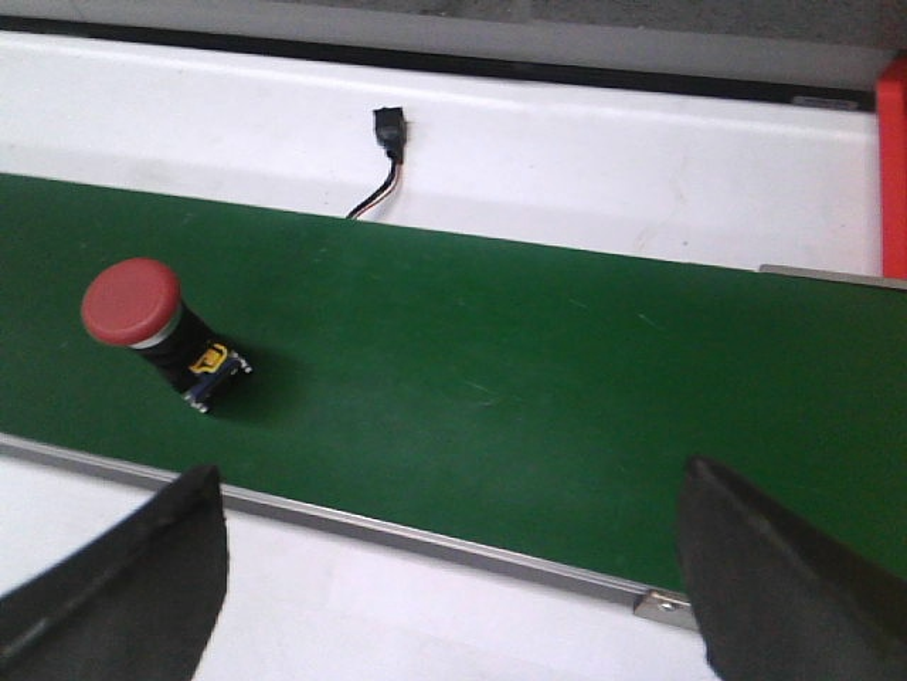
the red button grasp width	0.04 m
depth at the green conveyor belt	0.31 m
